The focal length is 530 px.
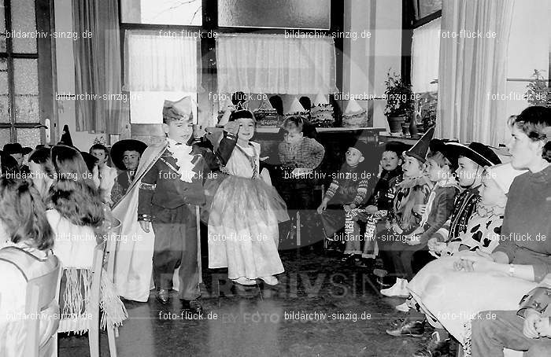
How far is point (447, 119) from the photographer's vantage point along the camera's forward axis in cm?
443

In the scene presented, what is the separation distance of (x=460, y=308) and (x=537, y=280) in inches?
12.8

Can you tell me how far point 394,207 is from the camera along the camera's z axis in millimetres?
3934

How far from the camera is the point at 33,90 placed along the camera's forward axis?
19.2 ft

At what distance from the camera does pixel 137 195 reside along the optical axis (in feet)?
12.2

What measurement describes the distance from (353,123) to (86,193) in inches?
162

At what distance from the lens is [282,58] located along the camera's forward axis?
657 cm

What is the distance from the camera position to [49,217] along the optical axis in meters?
2.64

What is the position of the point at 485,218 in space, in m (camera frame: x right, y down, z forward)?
(1.10, 0.21, 2.74)

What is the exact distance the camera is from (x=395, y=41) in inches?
259

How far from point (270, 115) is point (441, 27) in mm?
2348

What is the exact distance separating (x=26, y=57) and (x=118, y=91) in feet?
3.38

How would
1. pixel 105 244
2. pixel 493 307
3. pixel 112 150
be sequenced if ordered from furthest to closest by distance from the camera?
pixel 112 150, pixel 105 244, pixel 493 307

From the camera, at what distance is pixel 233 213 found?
406 centimetres

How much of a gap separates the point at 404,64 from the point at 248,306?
4.02 m

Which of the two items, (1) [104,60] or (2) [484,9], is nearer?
(2) [484,9]

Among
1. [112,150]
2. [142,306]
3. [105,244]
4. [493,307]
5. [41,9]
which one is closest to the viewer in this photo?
[493,307]

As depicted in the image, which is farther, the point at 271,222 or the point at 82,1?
the point at 82,1

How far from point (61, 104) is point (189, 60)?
1590mm

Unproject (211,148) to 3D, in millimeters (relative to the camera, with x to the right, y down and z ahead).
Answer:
(-593, -280, 4859)

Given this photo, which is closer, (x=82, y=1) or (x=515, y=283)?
(x=515, y=283)

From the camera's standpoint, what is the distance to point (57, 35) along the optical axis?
6.12 m

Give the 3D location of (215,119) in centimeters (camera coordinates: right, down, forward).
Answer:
(-75, -73, 651)
